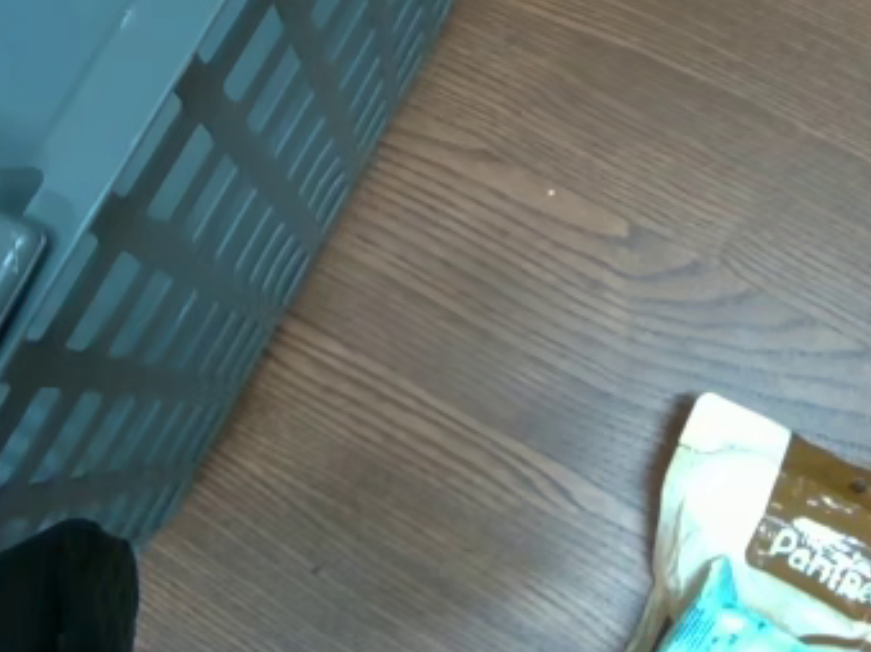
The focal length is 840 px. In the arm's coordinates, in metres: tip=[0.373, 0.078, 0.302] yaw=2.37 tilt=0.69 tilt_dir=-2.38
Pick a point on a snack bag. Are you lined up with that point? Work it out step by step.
Snack bag: at (805, 545)
Where the gripper would land, going straight down: (498, 495)
Offset right in the picture ≈ 0.129 m
Offset up in the picture ≈ -0.018 m
Picture right, in the arm's axes = (cos(yaw), sin(yaw)) = (cos(2.37), sin(2.37)) = (-0.717, 0.697)
Picture up, in the arm's axes = (-sin(yaw), cos(yaw)) = (-0.697, -0.717)
Move = offset right × picture right + offset up × picture up = 0.129 × (-0.717, 0.697) + (-0.018) × (-0.697, -0.717) = (-0.080, 0.103) m
New position = tip + move = (0.373, 0.078) + (-0.080, 0.103) = (0.293, 0.181) m
Distance to move = √((-0.080)² + 0.103²) = 0.130 m
Lined up (within 0.02 m)? 0.130 ≥ 0.02, so no
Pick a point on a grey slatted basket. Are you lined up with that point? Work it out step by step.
Grey slatted basket: at (73, 19)
Where the gripper would land, going straight down: (498, 495)
Offset right in the picture ≈ -0.220 m
Offset up in the picture ≈ 0.231 m
Picture right, in the arm's axes = (cos(yaw), sin(yaw)) = (cos(2.37), sin(2.37)) = (-0.717, 0.697)
Picture up, in the arm's axes = (-sin(yaw), cos(yaw)) = (-0.697, -0.717)
Move = offset right × picture right + offset up × picture up = -0.220 × (-0.717, 0.697) + 0.231 × (-0.697, -0.717) = (-0.003, -0.319) m
New position = tip + move = (0.373, 0.078) + (-0.003, -0.319) = (0.370, -0.241) m
Distance to move = √((-0.003)² + (-0.319)²) = 0.319 m
Lined up (within 0.02 m)? 0.319 ≥ 0.02, so no
